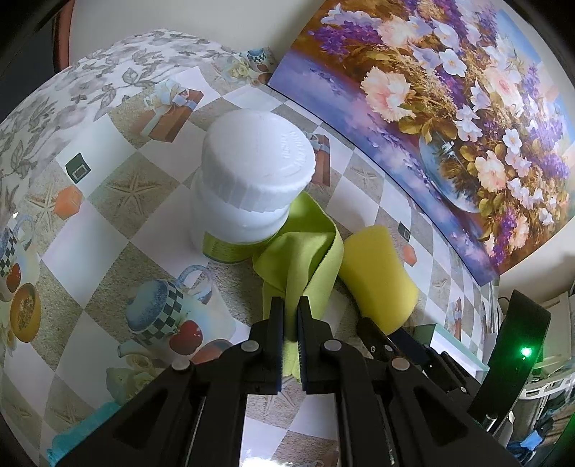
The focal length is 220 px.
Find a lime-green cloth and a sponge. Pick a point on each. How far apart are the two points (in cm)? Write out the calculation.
Lime-green cloth: at (300, 261), depth ≈ 11.9 cm
Sponge: at (372, 271), depth ≈ 18.1 cm
Difference in the image plane ≈ 6.9 cm
Depth difference = 18.1 - 11.9 = 6.2 cm
Total distance = √(difference in the image plane² + depth difference²) = √(6.9² + 6.2²) = 9.3 cm
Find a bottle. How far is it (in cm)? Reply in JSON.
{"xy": [258, 161], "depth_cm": 8.1}
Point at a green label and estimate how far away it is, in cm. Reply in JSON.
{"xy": [218, 250], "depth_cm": 13.0}
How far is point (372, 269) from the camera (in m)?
0.182
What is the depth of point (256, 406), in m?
0.136
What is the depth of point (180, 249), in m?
0.154
